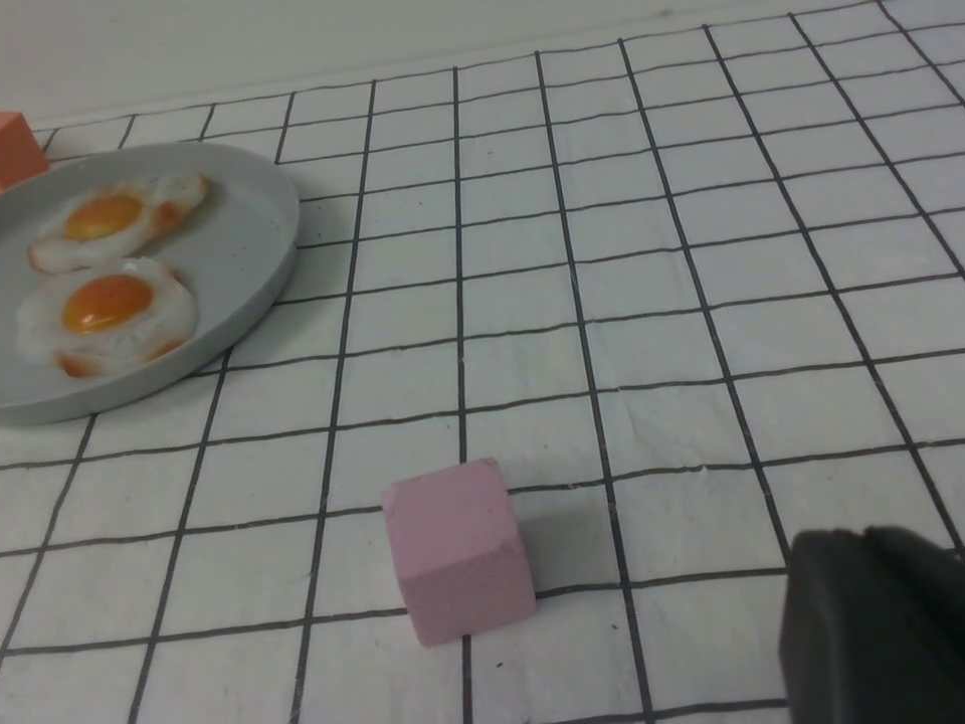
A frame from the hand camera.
Guess how far the pink cube at <459, 561> is from the lens.
1. 24.0 centimeters
2. 2.5 centimeters
3. 11.2 centimeters
4. 5.3 centimeters
Answer:
1
Does the pink cube at <459, 561> fit in 2.2 centimeters of space side to side?
1. No
2. Yes
Answer:
1
